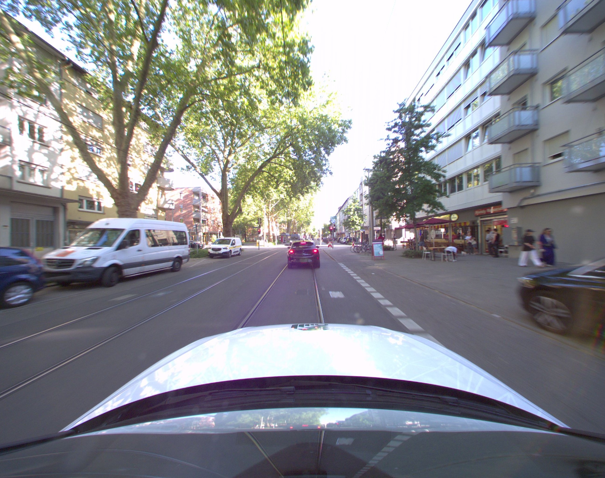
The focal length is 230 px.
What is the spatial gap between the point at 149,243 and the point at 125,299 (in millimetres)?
4667

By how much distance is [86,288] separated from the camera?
7855mm

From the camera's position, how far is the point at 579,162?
8.50 meters

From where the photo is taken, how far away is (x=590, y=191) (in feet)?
29.9

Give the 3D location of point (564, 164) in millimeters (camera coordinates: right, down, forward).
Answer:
(10282, -2864, 9030)

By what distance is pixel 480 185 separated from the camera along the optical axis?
1565cm

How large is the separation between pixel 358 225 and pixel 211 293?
136 feet

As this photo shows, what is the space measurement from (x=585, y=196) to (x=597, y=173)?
1.01 metres

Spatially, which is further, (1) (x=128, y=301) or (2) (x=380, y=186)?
(2) (x=380, y=186)

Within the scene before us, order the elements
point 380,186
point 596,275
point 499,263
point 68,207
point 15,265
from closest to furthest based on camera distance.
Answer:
point 596,275
point 15,265
point 499,263
point 380,186
point 68,207

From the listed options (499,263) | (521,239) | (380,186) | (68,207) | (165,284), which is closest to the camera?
(165,284)

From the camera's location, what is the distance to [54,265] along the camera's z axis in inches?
285

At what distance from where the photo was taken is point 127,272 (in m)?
8.80

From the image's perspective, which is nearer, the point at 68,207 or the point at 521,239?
the point at 521,239

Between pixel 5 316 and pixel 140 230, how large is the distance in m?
5.01

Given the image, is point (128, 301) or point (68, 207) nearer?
point (128, 301)

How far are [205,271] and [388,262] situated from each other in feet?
33.6

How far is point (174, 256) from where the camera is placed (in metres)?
11.6

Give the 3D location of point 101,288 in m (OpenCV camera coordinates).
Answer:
(-7.06, 1.74, 7.80)

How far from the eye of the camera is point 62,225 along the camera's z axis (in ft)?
60.1

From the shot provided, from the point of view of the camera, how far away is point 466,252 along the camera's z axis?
15853mm

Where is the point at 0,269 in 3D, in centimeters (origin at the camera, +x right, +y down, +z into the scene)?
(-729, 76, 539)

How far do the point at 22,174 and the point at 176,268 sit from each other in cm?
1588
